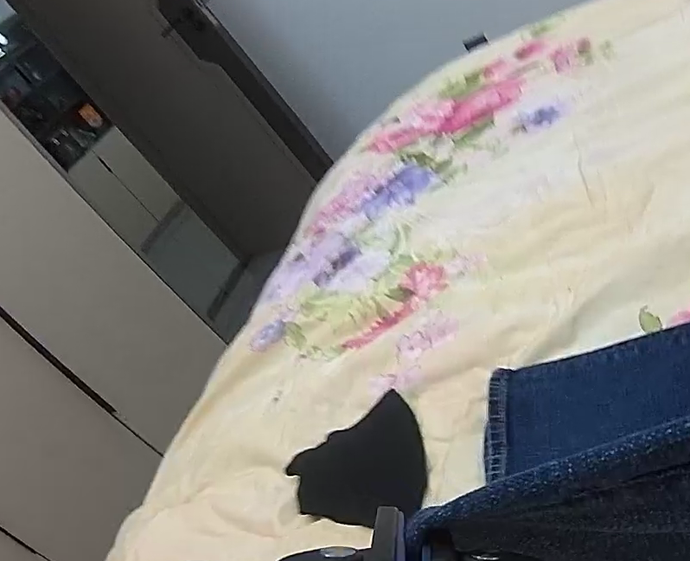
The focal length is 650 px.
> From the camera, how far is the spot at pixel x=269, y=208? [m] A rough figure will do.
2.78 m
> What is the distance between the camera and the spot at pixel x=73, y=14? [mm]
2370 mm
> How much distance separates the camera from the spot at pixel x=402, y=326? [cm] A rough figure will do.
57 cm
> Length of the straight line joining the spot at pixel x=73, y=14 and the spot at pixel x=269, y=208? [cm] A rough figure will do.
123 cm
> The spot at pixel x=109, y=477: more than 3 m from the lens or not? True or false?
false
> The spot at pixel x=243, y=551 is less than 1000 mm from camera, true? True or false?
true
